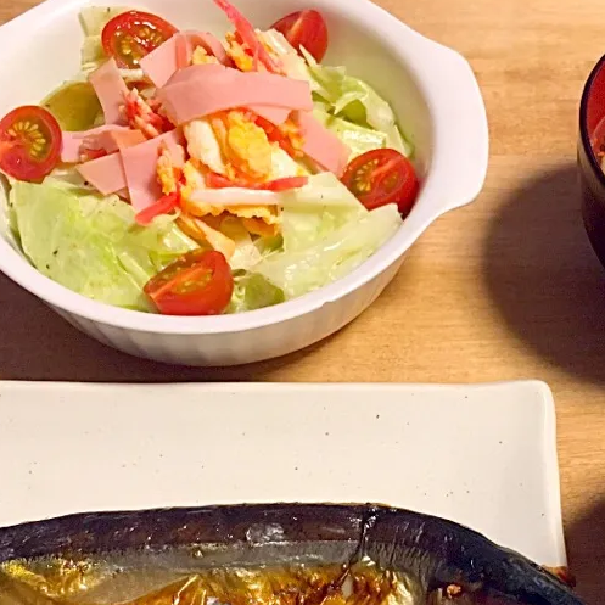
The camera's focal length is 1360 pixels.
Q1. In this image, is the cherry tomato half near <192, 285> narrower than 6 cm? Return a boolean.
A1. true

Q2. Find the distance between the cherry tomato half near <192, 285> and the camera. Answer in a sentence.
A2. The distance from the camera to the cherry tomato half near <192, 285> is 42.2 cm.

